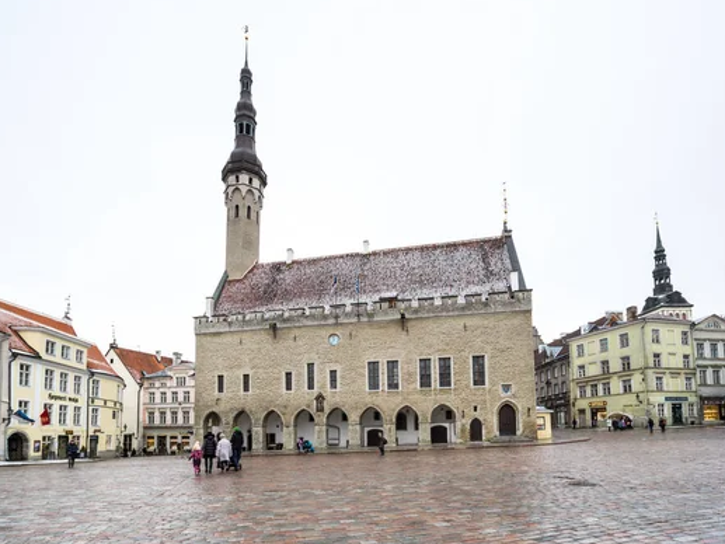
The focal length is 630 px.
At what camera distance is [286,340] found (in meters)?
42.5

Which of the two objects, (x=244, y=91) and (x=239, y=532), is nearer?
(x=239, y=532)

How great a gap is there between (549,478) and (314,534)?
8.07 meters

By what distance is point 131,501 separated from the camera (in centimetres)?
1215

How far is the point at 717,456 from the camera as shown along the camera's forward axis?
741 inches

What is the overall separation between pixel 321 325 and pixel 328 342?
1241mm

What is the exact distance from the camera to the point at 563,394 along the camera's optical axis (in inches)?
2629

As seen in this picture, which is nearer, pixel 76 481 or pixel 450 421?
pixel 76 481

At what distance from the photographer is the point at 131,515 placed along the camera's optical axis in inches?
397

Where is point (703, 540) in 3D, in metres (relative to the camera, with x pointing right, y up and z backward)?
(3.74, -2.95, -6.97)

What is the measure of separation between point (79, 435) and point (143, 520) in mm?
35084

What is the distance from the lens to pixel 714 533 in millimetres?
7326

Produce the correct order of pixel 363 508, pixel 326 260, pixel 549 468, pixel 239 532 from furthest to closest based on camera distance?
pixel 326 260 > pixel 549 468 > pixel 363 508 > pixel 239 532

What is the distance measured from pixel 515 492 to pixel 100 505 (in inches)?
303

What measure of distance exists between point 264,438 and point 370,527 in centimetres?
3518

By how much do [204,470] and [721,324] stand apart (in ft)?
162

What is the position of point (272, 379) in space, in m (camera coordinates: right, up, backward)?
(-6.09, -7.28, -42.31)

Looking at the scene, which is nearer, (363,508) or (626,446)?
(363,508)

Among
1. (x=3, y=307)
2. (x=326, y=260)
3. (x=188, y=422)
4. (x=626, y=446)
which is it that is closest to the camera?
(x=626, y=446)

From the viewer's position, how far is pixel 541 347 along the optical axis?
7834 cm

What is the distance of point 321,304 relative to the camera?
4305 centimetres

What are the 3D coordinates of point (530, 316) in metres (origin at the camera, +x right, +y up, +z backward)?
(10.20, -2.68, -38.23)

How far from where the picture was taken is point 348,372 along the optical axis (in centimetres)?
4102
